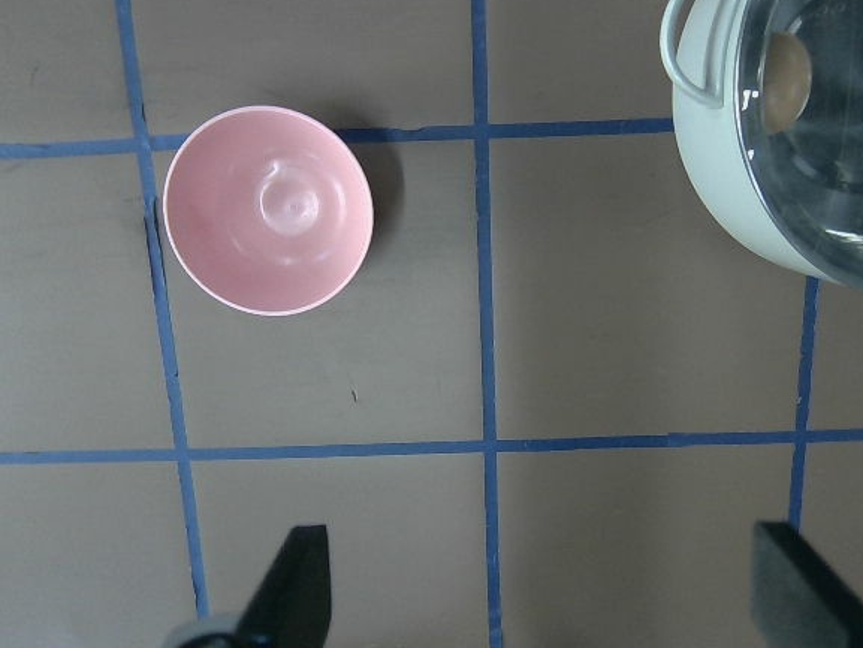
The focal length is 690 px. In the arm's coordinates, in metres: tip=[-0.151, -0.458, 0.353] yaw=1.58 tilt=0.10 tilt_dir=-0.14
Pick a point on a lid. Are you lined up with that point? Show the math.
Lid: pixel (845, 86)
Going straight down, the gripper lands at: (506, 272)
Gap right in the picture ≈ 0.220 m
Gap up in the picture ≈ 0.127 m
Picture right, in the arm's axes = (cos(yaw), sin(yaw)) = (cos(1.58), sin(1.58)) = (-0.009, 1.000)
Picture up, in the arm's axes = (-sin(yaw), cos(yaw)) = (-1.000, -0.009)
Move = gap right * picture right + gap up * picture up = 0.220 * (-0.009, 1.000) + 0.127 * (-1.000, -0.009) = (-0.129, 0.219) m
New position = tip + move = (-0.151, -0.458) + (-0.129, 0.219) = (-0.280, -0.239) m
Length of the move = sqrt((-0.129)^2 + 0.219^2) = 0.254 m
Lined up (within 0.02 m)? 0.254 >= 0.02, so no
